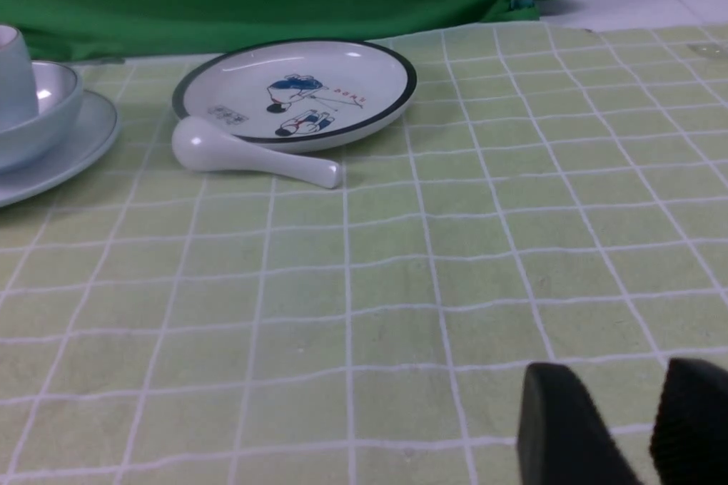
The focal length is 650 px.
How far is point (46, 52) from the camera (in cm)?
62.7
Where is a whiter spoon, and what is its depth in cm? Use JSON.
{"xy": [209, 150], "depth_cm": 44.3}
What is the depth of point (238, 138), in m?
0.44
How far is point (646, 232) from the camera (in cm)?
37.8
